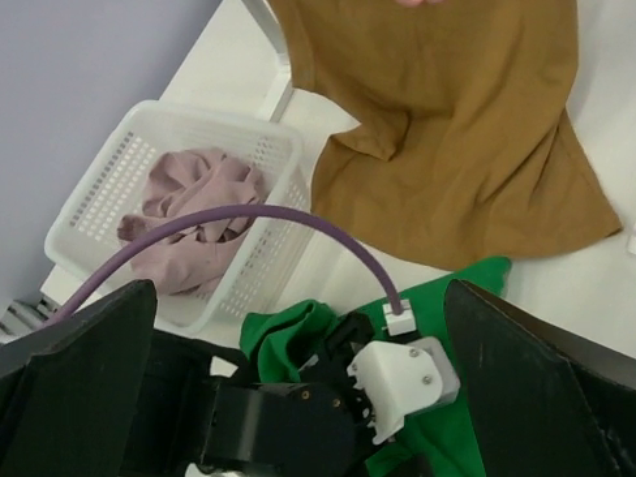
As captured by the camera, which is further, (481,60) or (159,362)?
(481,60)

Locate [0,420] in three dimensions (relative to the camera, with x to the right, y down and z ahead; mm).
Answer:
(-46, 26, 73)

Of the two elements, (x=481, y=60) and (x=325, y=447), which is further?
(x=481, y=60)

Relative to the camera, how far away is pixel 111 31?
2.835 ft

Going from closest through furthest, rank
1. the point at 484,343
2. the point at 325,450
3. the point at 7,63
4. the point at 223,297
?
the point at 484,343, the point at 325,450, the point at 223,297, the point at 7,63

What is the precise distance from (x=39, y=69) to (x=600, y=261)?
823mm

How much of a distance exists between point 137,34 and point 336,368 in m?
0.77

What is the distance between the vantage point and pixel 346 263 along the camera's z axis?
0.59 meters

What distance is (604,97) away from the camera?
53.5cm

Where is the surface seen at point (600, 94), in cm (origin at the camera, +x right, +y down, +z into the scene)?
(29.9, -15.3, 53.9)

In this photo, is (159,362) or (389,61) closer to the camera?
(159,362)

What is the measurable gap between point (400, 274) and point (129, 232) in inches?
15.84

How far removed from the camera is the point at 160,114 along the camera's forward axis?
2.374ft

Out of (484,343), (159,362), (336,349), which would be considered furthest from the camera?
(336,349)

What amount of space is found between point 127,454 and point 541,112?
1.494 feet

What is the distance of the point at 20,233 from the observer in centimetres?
83.6

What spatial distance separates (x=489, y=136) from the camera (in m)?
0.54

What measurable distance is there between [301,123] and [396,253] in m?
0.27

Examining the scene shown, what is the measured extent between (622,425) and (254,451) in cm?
21.8

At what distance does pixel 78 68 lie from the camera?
83.6 centimetres

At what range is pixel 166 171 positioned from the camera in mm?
704

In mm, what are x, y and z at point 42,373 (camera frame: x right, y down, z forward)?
(-46, 22, 84)

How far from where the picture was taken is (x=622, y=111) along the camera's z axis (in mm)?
520
